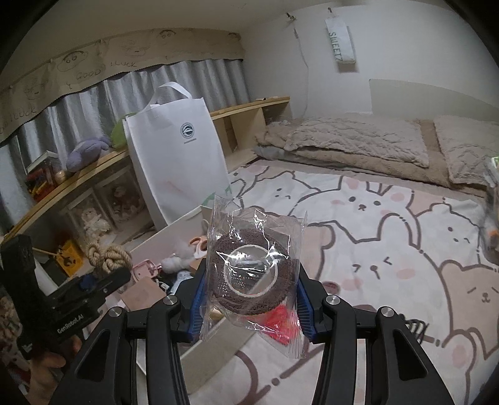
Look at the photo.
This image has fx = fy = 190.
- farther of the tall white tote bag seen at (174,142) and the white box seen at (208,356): tall white tote bag
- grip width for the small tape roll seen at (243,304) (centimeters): 4.2
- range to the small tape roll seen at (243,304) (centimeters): 8.2
